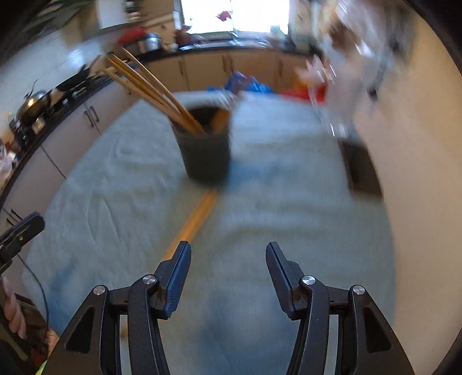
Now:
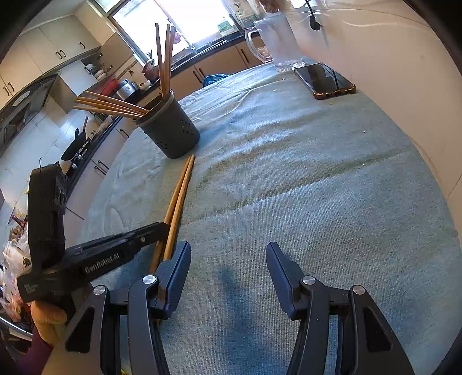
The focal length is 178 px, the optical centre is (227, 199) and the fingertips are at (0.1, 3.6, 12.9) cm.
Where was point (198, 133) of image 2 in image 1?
[229, 161]
